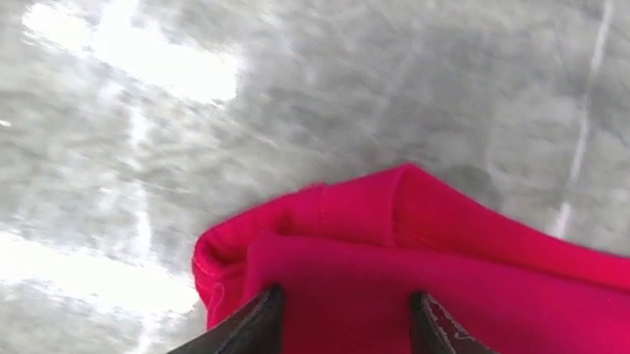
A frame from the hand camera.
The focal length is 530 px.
distance from fingertips to the red cloth @ (614, 330) (meters) = 0.090
